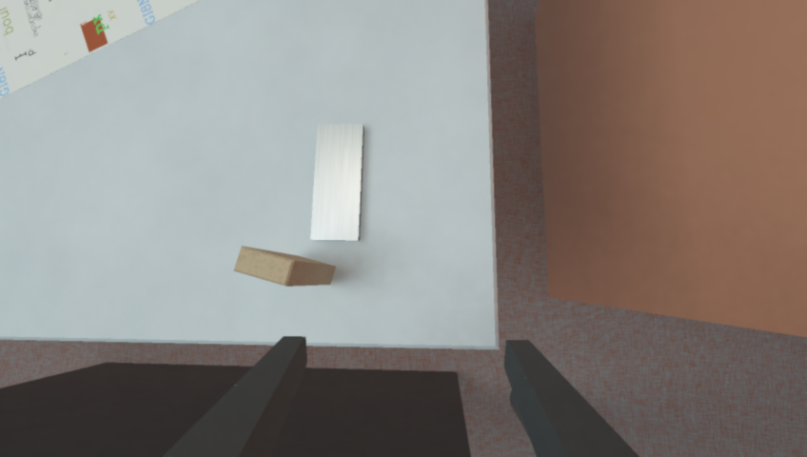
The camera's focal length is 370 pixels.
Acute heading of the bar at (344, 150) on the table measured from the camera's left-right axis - 89 deg
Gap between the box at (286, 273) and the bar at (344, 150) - 10 millimeters
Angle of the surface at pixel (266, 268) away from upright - 90 deg
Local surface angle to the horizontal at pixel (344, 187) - 0 deg
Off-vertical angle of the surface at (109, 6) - 90 deg
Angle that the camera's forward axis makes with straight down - 10 deg
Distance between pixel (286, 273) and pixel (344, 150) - 88 millimeters
